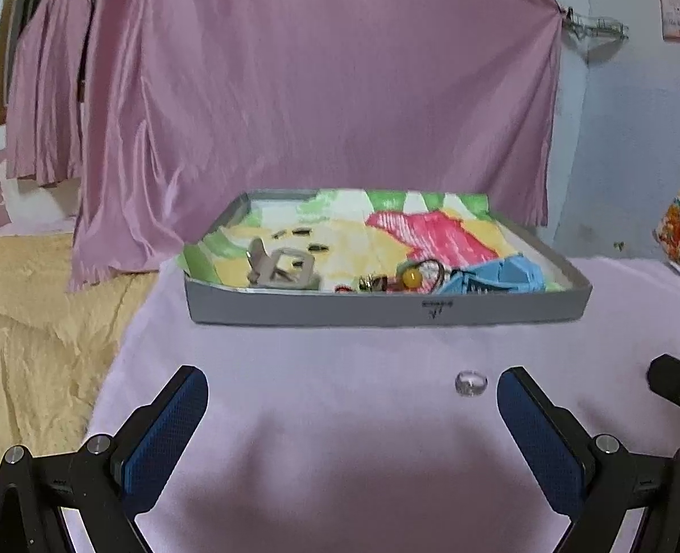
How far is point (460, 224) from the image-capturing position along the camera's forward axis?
44.0cm

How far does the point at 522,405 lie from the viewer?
3.45 inches

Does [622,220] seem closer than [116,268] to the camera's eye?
No

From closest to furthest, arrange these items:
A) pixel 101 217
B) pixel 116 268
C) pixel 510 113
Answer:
pixel 116 268 → pixel 101 217 → pixel 510 113

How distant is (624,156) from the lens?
0.93 meters

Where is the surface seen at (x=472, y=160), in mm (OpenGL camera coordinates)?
(430, 378, -1043)

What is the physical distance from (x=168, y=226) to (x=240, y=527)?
76.7cm

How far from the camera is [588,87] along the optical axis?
1.03m

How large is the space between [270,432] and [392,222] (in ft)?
1.06

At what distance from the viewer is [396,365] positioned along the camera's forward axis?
222mm

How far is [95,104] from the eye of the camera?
2.376 ft

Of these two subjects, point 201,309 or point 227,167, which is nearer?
point 201,309

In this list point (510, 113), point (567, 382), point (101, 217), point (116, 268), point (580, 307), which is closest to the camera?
point (567, 382)

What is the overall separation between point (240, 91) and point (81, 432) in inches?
35.21

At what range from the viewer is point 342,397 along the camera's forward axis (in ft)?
0.64

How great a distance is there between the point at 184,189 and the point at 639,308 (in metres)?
0.97

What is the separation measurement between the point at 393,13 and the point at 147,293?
3.346 ft

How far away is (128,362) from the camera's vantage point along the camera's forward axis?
0.20 meters

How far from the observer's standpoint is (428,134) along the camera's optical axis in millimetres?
1008

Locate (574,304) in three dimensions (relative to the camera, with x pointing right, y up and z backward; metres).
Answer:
(0.207, -0.026, -0.260)

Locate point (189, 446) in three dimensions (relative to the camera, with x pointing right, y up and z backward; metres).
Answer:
(-0.078, -0.088, -0.154)

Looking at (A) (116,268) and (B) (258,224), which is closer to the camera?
(B) (258,224)

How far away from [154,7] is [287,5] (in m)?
0.39
